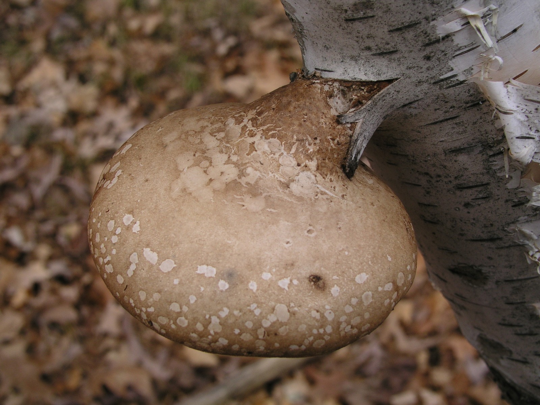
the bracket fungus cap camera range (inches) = 8.8
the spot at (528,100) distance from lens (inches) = 8.5
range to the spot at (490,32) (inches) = 8.2
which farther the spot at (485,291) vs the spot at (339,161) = spot at (485,291)
